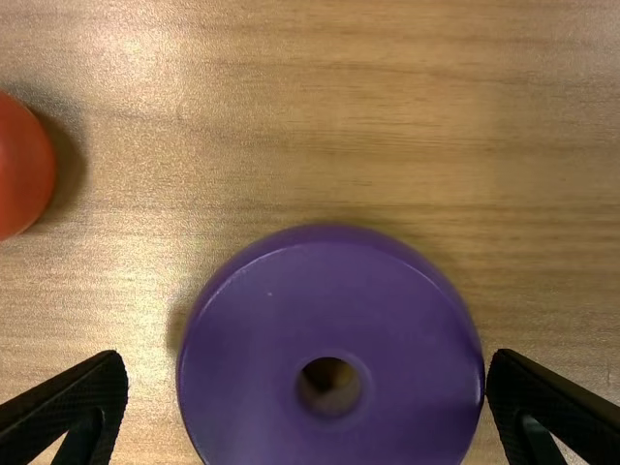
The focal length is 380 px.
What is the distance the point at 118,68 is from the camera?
0.350 feet

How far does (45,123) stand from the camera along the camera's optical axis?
0.109 m

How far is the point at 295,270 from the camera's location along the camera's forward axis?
87mm

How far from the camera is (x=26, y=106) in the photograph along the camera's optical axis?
10.9cm

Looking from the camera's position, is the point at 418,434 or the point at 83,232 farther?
the point at 83,232

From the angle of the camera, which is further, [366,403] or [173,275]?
[173,275]

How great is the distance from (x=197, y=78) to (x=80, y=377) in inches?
3.17

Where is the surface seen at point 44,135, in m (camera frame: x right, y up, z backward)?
(-0.071, 0.027, -0.101)

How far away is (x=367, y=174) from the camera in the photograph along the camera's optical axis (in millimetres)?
105

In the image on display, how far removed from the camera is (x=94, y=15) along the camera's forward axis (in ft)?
0.348

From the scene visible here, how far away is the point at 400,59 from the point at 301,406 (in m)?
0.094

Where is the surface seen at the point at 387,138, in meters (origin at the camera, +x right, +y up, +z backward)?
(0.023, 0.027, -0.104)

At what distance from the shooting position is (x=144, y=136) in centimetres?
10.8

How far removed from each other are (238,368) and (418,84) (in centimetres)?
8.7

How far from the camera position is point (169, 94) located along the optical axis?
0.106 metres

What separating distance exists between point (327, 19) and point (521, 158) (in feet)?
0.214

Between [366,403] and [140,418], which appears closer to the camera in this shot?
[366,403]
